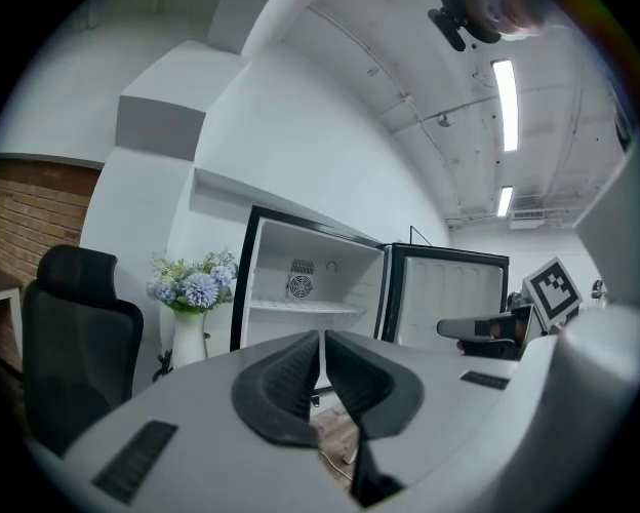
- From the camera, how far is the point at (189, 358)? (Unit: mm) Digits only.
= 228
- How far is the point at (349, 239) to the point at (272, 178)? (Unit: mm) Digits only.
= 540
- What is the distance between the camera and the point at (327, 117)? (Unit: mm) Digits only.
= 927
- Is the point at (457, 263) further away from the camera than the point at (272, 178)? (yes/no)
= no
